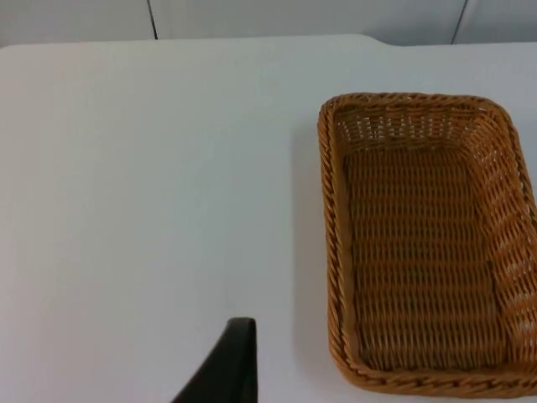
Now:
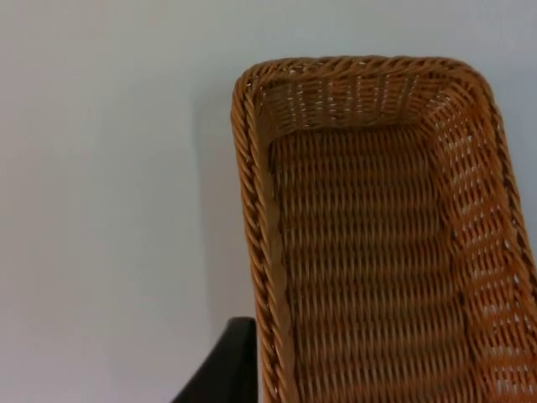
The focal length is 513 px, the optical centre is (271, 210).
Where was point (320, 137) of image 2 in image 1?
[382, 154]
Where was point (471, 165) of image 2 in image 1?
[496, 169]
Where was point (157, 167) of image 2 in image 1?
[263, 168]
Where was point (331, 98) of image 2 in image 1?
[389, 123]
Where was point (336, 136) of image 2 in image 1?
[394, 154]
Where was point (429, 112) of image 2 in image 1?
[465, 137]
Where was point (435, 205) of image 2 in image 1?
[471, 202]
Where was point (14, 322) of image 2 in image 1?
[160, 253]
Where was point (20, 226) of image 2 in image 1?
[170, 197]
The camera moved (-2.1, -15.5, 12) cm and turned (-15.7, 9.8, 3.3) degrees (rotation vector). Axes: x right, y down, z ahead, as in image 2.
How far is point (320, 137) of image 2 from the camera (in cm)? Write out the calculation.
Match in image 1: (382, 154)
Lens distortion: small
With the camera's turn undone = (382, 154) rotated by (15.7, -9.8, -3.3) degrees = (289, 2)
Disparity in y = 2 - 137 = -135 px
Pixels from centre = 2 - 210 = -208 px
Depth = (focal length × move down - pixels from centre × move ahead) / disparity = (513 × (-15.5) - (-208) × 12) / (-135) = (-7951.5 - (-2496)) / (-135) = -5455.5 / (-135) = 40.4 cm
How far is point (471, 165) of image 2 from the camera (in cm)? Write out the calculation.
Match in image 1: (496, 169)
Lens distortion: small
With the camera's turn undone = (496, 169) rotated by (15.7, -9.8, -3.3) degrees = (401, 16)
Disparity in y = 16 - 165 = -149 px
Pixels from centre = 16 - 210 = -194 px
Depth = (focal length × move down - pixels from centre × move ahead) / disparity = (513 × (-15.5) - (-194) × 12) / (-149) = (-7951.5 - (-2328)) / (-149) = -5623.5 / (-149) = 37.7 cm
